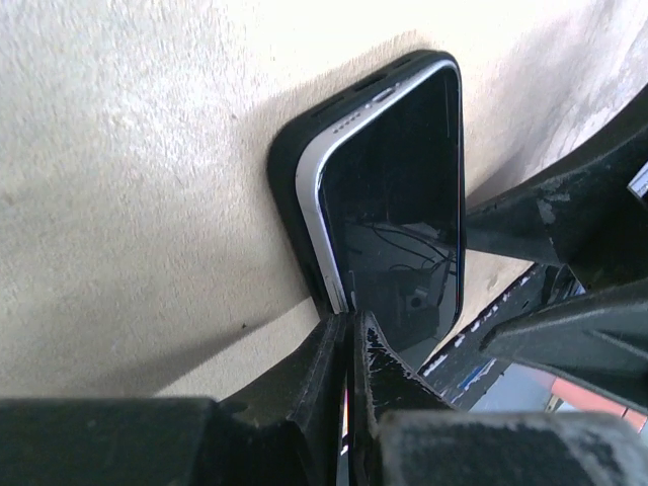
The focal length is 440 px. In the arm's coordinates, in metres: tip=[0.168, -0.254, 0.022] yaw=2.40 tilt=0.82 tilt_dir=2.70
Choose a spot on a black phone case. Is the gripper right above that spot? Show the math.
Black phone case: pixel (310, 124)
Spot straight below the gripper: (313, 294)
Error right in the picture ≈ -0.002 m
Error up in the picture ≈ 0.066 m
Picture right, in the arm's axes = (cos(yaw), sin(yaw)) = (cos(2.40), sin(2.40)) = (-0.737, 0.675)
Picture up, in the arm's axes = (-sin(yaw), cos(yaw)) = (-0.675, -0.737)
Move = error right * picture right + error up * picture up = -0.002 * (-0.737, 0.675) + 0.066 * (-0.675, -0.737) = (-0.043, -0.050) m
Goal = tip + move = (0.168, -0.254) + (-0.043, -0.050) = (0.125, -0.304) m
Distance to move = sqrt((-0.043)^2 + (-0.050)^2) = 0.066 m
Lined up (within 0.02 m)? 0.066 >= 0.02, so no
